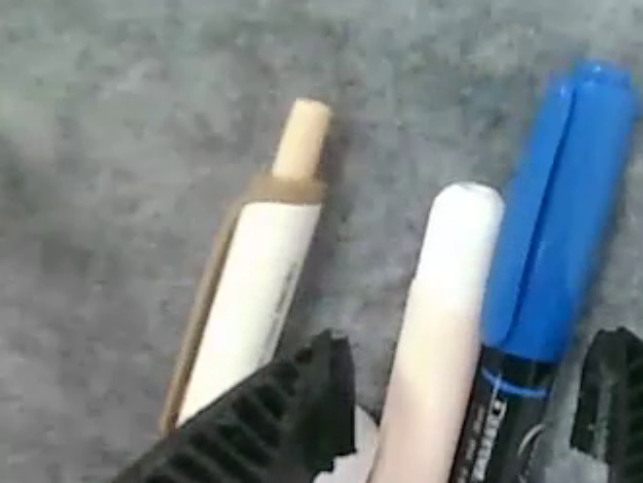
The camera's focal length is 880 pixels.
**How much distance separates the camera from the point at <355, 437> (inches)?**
5.1 in

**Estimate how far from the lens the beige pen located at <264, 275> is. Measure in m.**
0.126 m

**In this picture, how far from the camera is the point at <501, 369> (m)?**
0.122 m

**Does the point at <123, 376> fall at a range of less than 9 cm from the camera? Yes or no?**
no

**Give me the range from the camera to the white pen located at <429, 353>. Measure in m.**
0.125 m

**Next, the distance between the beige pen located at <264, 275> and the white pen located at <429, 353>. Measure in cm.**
2.6 cm

